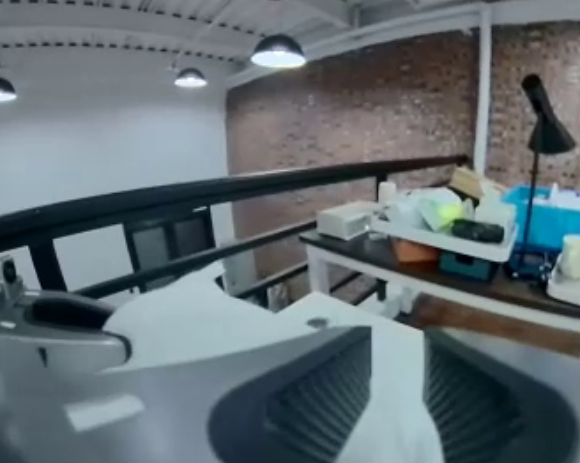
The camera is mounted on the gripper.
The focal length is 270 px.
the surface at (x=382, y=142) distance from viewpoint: 3.00 m
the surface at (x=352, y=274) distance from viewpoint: 1.36 m
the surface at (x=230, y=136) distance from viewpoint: 6.10 m
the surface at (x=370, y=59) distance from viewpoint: 2.87 m
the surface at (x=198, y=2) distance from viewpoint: 3.00 m
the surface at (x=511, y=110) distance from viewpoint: 1.71 m
